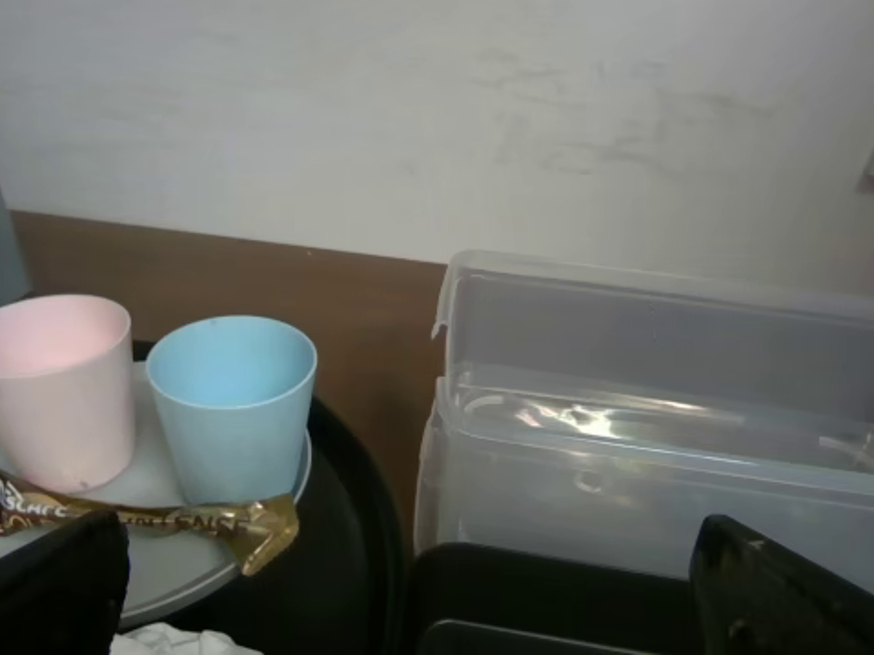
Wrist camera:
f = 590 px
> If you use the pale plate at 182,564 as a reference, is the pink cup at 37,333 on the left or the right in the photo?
Left
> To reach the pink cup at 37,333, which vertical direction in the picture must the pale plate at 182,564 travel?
Up
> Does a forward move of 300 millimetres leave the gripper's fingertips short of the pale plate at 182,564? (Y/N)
N
